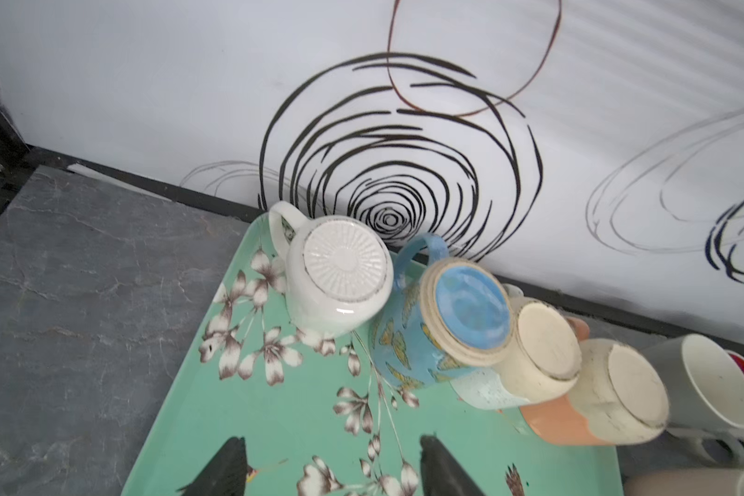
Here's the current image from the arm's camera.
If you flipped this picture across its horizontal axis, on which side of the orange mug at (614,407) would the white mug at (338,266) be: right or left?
left

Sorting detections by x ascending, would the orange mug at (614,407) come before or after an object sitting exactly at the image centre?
after

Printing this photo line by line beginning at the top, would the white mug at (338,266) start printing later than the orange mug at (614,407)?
no

